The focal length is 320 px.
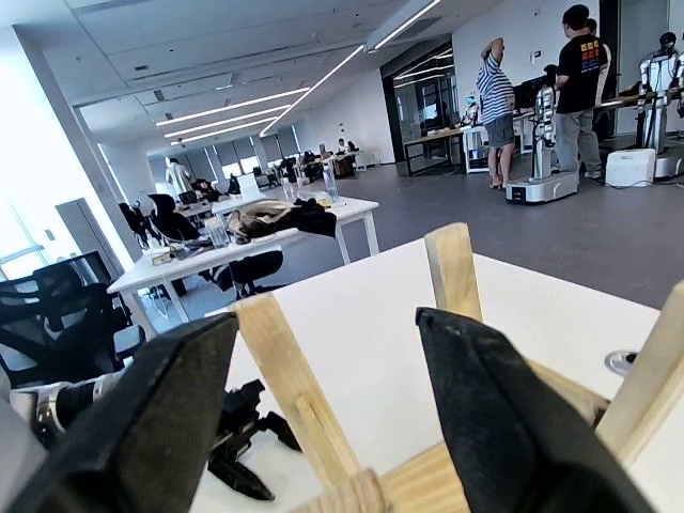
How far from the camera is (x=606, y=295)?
480 mm

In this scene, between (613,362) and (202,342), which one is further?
(613,362)

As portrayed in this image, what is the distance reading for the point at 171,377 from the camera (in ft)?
0.211

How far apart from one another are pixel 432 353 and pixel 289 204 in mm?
1540

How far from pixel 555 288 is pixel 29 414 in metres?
0.725

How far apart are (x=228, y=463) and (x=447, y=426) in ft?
1.080

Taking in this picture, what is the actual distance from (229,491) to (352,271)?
569mm

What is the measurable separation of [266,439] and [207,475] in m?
0.072

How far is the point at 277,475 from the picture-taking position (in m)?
0.355

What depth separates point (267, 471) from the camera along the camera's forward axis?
0.363 metres

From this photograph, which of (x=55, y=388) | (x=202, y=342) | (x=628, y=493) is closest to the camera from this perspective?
(x=628, y=493)

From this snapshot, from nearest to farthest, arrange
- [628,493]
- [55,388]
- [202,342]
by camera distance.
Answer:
[628,493] < [202,342] < [55,388]

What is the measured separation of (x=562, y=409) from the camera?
5.6 cm

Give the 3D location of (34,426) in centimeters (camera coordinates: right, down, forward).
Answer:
(-31.7, 14.9, 33.6)

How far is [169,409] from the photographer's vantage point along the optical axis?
0.063 metres

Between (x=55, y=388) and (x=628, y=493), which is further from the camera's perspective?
(x=55, y=388)

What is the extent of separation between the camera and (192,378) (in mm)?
71

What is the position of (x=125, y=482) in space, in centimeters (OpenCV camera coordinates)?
(-3.4, 3.2, 5.3)

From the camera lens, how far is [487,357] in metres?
0.065

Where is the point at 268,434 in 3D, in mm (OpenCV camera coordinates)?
(-84, 187, 407)

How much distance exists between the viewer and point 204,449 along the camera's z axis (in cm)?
7.5

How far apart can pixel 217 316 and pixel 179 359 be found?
0.091 ft
